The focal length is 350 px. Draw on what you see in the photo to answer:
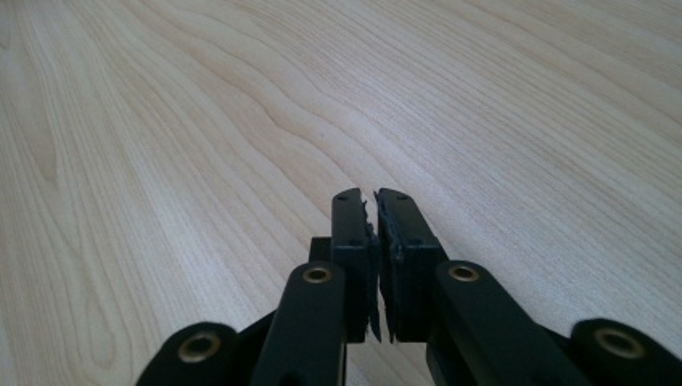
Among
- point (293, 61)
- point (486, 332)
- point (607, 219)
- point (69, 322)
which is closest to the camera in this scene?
point (486, 332)

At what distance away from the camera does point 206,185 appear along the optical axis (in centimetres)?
16.1

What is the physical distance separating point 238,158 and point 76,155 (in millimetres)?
96

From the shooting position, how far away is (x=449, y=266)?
2.78 inches

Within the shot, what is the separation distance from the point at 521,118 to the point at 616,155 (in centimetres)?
3.7

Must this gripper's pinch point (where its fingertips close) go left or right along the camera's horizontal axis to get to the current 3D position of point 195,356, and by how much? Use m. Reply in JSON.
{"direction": "left", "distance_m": 0.032}

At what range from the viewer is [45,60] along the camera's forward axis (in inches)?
9.06

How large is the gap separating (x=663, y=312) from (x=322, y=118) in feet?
0.469

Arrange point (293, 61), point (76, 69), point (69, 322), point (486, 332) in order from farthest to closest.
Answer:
point (76, 69) → point (293, 61) → point (69, 322) → point (486, 332)

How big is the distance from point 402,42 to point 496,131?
6.8 cm

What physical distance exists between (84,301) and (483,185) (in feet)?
0.562

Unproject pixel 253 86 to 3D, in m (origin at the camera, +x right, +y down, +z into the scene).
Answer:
(-0.046, -0.056, 0.183)

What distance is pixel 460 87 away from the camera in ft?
0.522

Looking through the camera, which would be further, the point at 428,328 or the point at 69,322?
the point at 69,322

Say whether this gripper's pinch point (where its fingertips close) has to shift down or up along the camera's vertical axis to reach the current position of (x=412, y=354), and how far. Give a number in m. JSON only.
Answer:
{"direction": "down", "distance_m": 0.047}

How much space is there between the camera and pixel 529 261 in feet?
0.399

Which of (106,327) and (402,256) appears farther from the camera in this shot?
(106,327)

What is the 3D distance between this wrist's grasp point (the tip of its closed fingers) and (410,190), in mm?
36

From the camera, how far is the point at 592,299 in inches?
4.45

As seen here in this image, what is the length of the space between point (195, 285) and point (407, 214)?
0.321 ft

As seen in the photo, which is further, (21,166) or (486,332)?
(21,166)

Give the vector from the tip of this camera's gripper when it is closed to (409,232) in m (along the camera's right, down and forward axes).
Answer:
(0.006, 0.002, -0.035)

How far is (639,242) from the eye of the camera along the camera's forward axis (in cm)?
11.8

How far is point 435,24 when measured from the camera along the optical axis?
0.179 metres

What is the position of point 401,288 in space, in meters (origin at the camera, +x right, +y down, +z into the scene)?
(0.013, 0.020, 0.073)

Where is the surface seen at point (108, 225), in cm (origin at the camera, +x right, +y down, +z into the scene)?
(-10.7, 1.5, 16.1)

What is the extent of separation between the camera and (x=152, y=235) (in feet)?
0.506
